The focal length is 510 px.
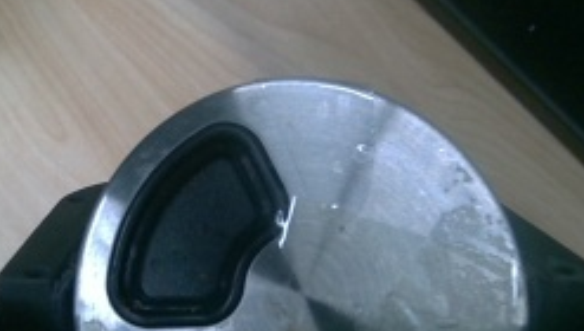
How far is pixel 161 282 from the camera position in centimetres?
6.9

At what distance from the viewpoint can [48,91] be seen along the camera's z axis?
0.820 feet

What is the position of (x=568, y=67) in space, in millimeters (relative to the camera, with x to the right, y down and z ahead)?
(139, -50, 285)

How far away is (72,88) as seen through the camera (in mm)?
252

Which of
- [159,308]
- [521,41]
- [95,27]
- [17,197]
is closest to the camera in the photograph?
[159,308]

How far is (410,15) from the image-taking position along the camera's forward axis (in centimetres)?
28.8

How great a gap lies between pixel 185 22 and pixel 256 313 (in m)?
0.228

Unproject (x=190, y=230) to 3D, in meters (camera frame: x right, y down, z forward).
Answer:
(-0.014, 0.009, 0.071)

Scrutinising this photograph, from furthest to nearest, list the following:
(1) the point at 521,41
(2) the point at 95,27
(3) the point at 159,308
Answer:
(1) the point at 521,41, (2) the point at 95,27, (3) the point at 159,308

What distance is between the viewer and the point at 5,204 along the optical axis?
23.6cm

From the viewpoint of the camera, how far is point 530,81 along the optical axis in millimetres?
280

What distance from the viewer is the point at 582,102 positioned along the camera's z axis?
0.922ft

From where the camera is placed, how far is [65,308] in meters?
0.069

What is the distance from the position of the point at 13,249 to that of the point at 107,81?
9.6 centimetres

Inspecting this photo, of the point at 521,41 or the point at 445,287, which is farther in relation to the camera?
the point at 521,41

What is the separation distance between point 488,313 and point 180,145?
0.047 metres

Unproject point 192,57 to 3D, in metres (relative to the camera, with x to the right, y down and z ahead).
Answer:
(-0.053, -0.056, 0.265)

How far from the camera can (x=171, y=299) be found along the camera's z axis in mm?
69

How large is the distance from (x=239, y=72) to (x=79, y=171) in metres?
0.096

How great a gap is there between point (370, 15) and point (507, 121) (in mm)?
90

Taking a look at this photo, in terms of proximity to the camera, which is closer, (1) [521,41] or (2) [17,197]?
(2) [17,197]

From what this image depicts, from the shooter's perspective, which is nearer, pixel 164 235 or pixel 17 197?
pixel 164 235
